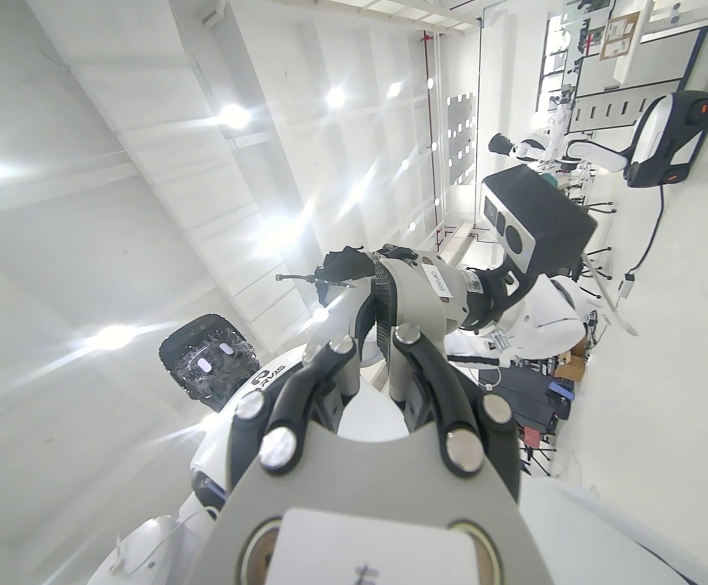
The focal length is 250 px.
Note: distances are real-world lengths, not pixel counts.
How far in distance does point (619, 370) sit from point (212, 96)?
652.3 centimetres

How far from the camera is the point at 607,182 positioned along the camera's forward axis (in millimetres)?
3835

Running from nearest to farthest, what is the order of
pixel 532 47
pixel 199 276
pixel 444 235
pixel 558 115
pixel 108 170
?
pixel 558 115
pixel 108 170
pixel 199 276
pixel 532 47
pixel 444 235

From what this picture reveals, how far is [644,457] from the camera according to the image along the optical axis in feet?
5.618

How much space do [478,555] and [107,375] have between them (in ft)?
17.725

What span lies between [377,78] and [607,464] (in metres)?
7.467

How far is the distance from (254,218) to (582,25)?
25.587 feet

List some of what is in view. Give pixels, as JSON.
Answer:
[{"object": "zip tie", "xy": [298, 276]}]

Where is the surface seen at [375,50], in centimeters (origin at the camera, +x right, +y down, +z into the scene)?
(0.2, -499.9, 551.9)

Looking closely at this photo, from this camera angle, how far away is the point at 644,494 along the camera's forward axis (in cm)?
161.3

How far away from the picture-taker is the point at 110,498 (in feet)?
12.333

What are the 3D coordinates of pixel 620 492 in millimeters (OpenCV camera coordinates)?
(1918, 1709, 1910)

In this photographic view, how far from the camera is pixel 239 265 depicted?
4810 millimetres

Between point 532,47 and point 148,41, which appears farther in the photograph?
point 532,47

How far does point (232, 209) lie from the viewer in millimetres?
4463

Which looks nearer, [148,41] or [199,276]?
[148,41]

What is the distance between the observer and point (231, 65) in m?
4.155

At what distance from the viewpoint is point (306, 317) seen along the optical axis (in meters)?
6.028
